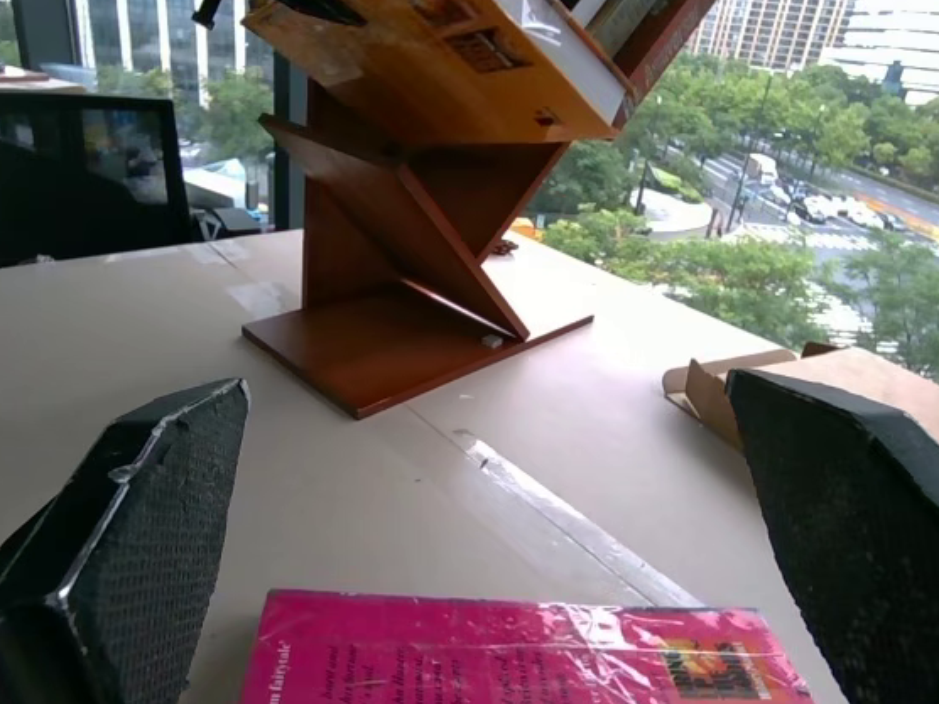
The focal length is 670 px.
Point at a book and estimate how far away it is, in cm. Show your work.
Location: (341, 660)
Edges: (252, 659), (786, 659)
Size in pixels = 786 − 252 = 534 px
True size ≈ 20.8 cm
Depth = focal length × true size ÷ size in pixels = 670 × 20.8 ÷ 534 = 26.1 cm
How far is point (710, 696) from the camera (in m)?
0.24
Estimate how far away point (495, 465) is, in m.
0.41
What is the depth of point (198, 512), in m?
0.08
